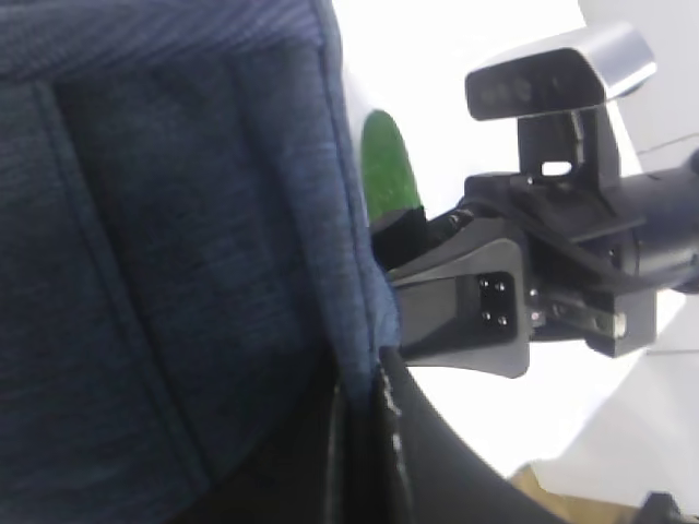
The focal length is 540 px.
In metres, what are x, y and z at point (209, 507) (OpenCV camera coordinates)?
(-0.016, 0.030, 0.063)

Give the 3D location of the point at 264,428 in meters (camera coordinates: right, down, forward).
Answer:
(-0.019, 0.042, 0.124)

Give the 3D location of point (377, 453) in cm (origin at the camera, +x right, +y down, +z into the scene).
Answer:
(0.5, 3.5, 9.1)

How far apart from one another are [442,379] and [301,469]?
412 mm

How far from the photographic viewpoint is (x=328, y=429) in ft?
0.271

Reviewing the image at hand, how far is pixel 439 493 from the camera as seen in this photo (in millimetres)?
66

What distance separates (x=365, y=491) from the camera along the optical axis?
0.309 ft

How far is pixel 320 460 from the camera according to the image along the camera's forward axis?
2.92 inches

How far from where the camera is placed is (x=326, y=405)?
0.293 feet

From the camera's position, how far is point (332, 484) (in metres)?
0.070

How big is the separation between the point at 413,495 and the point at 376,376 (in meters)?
0.035

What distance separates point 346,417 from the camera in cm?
9.2

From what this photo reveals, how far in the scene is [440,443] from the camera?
0.079m

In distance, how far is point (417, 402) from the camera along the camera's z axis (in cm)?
9.1
